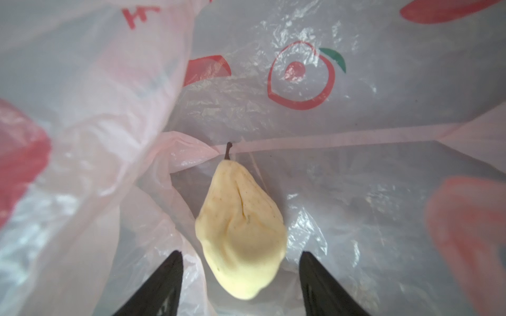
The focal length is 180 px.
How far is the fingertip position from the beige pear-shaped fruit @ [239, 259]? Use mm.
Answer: 33 mm
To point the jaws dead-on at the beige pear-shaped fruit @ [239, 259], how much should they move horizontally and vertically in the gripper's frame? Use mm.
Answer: left: 4 mm; down: 27 mm
